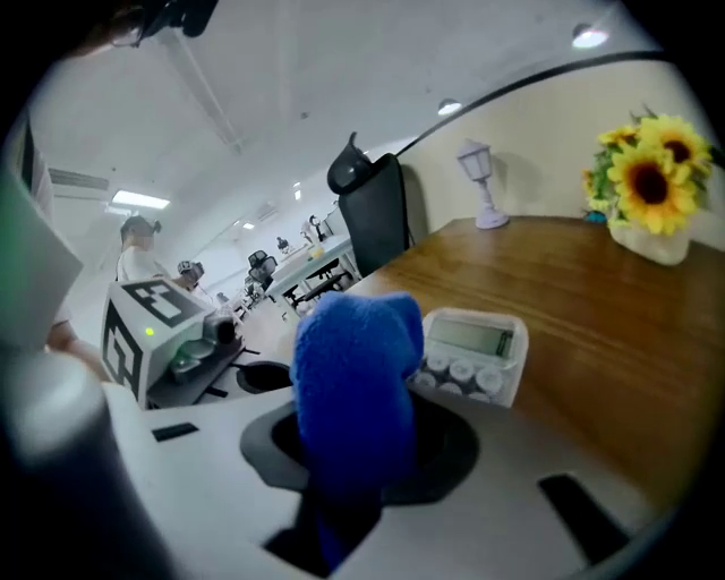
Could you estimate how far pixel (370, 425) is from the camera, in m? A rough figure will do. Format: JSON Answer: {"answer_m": 0.05}
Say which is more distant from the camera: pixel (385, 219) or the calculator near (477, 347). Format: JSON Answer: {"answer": "pixel (385, 219)"}
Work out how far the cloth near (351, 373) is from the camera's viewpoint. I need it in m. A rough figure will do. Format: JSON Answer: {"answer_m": 0.06}
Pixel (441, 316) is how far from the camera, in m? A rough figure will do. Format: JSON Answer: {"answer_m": 0.16}
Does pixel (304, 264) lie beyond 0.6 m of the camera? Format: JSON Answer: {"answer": true}
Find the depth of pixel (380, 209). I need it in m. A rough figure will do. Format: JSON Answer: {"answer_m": 0.60}
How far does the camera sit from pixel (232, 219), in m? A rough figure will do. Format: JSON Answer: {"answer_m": 3.09}
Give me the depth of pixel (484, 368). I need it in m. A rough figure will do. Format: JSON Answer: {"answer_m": 0.10}
